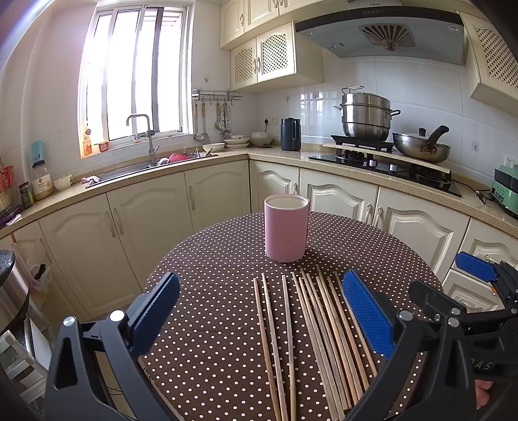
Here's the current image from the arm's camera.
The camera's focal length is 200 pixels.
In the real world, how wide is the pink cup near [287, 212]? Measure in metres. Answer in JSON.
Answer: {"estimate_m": 0.079}
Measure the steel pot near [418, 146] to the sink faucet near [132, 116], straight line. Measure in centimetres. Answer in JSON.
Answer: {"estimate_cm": 155.3}
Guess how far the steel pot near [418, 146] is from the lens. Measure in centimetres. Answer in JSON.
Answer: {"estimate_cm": 60.7}
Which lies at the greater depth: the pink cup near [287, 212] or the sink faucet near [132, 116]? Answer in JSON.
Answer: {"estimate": "sink faucet"}
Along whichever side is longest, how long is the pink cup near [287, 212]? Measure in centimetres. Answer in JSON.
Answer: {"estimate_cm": 13.5}
